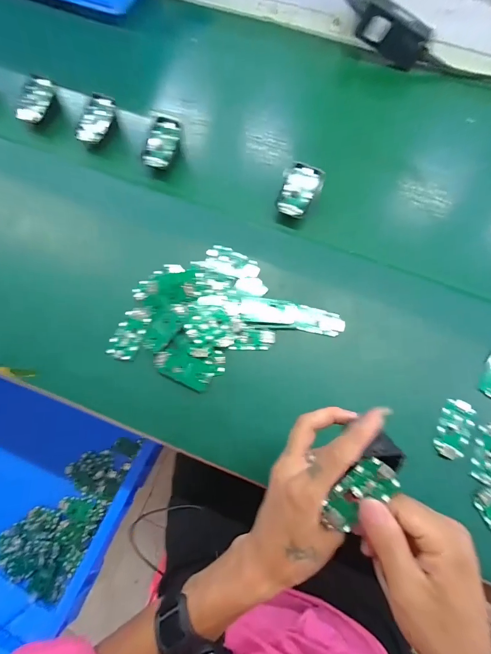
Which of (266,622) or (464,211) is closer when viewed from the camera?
(266,622)

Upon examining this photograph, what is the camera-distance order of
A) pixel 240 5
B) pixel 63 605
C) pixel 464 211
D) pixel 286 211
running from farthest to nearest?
pixel 464 211
pixel 240 5
pixel 63 605
pixel 286 211

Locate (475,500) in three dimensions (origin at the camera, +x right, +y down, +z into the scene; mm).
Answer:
(244, 184, 357)

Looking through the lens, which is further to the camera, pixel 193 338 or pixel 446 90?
pixel 446 90

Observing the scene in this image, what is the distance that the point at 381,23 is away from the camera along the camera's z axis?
19.80 inches

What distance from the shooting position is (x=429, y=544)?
0.754 ft

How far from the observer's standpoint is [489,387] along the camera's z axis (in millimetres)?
385

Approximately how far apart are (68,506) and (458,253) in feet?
3.755

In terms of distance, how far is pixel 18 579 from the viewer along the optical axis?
65.1 centimetres

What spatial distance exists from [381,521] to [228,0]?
802mm

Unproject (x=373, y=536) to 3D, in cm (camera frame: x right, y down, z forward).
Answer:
(9.1, 15.0, 24.1)

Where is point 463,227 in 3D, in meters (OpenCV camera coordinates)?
(0.596, -0.274, 0.921)

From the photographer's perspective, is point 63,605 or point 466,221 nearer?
point 63,605

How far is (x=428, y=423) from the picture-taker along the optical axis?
14.95 inches

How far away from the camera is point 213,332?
0.396m

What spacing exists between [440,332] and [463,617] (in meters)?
0.270

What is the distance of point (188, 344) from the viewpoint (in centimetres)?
39.5

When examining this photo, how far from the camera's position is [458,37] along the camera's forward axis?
2.023ft

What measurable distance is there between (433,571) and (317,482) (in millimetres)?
91

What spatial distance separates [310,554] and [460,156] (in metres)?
0.851

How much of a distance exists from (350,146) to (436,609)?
83.5 cm

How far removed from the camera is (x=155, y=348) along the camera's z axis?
397 mm

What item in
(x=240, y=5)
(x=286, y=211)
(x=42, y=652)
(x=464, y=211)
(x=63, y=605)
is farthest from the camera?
(x=464, y=211)
